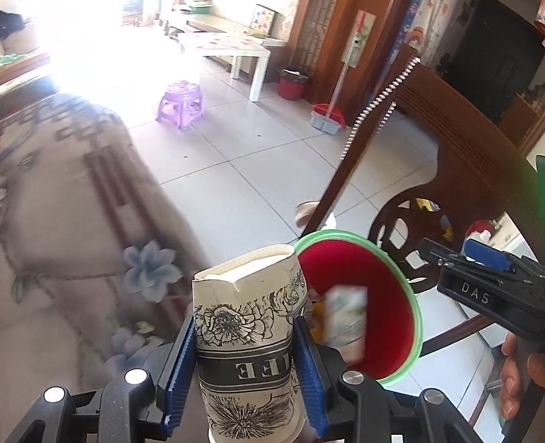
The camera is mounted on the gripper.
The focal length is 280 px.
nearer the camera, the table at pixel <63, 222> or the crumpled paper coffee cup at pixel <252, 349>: crumpled paper coffee cup
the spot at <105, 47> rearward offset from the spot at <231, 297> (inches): 96.0
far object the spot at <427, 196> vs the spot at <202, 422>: spot at <427, 196>
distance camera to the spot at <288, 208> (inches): 54.7
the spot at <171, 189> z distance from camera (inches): 50.7
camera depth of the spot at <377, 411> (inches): 2.2
